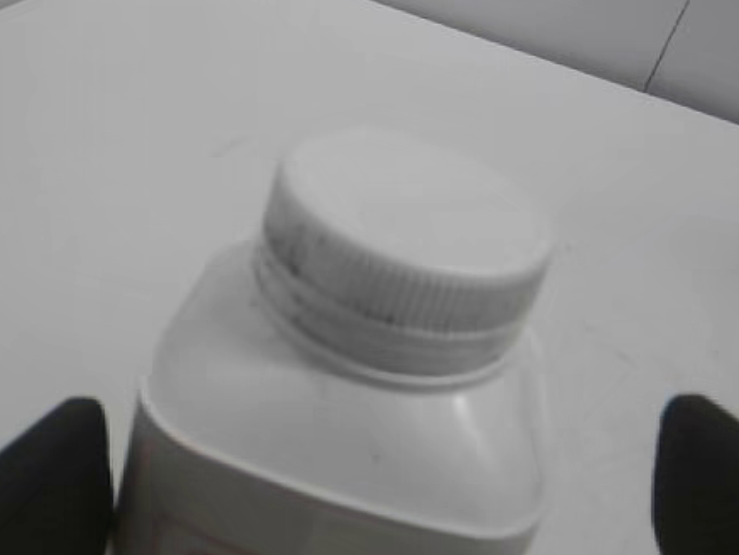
<question>Tell me how far into the scene pixel x=95, y=356 sits, measured from the camera. I need it in inches. Reply in plain English.</question>
<answer>9.9 in from the camera.</answer>
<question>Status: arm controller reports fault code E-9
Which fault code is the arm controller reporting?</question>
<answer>Fault code E-9</answer>
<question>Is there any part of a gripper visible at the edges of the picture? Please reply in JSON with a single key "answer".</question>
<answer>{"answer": "yes"}</answer>
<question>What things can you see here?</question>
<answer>I can see a white capped bottle, a light surface and two dark gripper tips.</answer>
<question>Quick one: depth of the bottle at pixel x=335, y=428 (inches)? Reply in plain English.</question>
<answer>Roughly 4.0 in from the viewpoint.</answer>
<question>camera to pixel x=31, y=525 distance pls
I need it in inches. Reply in plain English.</question>
<answer>About 3.8 in.</answer>
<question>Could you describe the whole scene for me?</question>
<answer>A pale plastic container with a ridged screw-on lid stands on a plain, light-coloured surface with a few faint marks. Dark rounded gripper tips show at the lower left and lower right, and a greyish area with a thin dark line is visible in the top right corner.</answer>
<question>How far is the bottle at pixel x=335, y=428 from pixel x=738, y=494 (inches)? Reply in plain English.</question>
<answer>About 1.8 in, straight-line.</answer>
